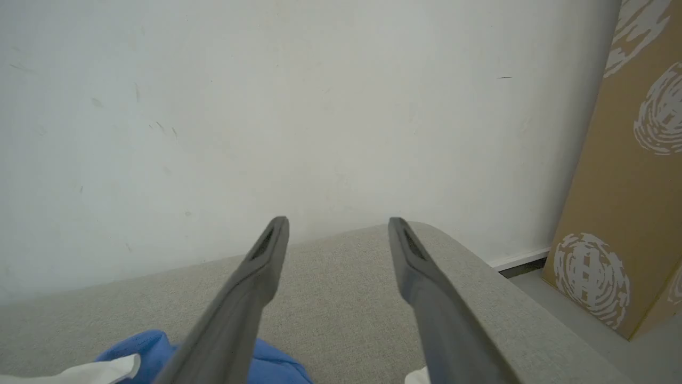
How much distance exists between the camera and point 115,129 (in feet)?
1.34

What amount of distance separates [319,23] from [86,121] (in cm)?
39.6

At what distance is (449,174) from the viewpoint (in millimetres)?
579

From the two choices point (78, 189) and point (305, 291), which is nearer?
point (305, 291)

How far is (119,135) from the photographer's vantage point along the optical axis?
1.356 feet

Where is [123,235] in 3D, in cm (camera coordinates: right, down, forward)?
(-39.3, 8.1, 47.7)

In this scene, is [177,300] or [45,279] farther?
[45,279]

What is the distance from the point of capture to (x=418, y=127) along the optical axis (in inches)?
20.43

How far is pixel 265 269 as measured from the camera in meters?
0.08

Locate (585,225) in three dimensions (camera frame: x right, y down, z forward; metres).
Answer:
(0.575, 0.078, 0.581)

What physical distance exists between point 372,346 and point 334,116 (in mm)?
367

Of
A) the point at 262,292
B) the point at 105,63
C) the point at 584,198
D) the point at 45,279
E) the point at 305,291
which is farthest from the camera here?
the point at 584,198

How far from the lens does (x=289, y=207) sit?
0.53 meters

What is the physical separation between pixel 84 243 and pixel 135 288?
0.21 meters

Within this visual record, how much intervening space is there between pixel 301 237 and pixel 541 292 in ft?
2.21

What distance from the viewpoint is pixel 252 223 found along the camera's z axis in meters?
0.52

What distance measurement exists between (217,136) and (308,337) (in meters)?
0.35

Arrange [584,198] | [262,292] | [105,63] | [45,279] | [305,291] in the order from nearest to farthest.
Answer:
[262,292] → [305,291] → [105,63] → [45,279] → [584,198]

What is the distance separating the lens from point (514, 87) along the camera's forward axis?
1.736 ft

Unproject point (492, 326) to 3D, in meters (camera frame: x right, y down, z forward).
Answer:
(0.157, 0.135, 0.259)

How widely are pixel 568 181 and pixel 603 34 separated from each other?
348 mm

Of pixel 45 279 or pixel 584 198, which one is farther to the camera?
pixel 584 198

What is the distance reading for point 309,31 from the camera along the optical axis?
0.41 metres
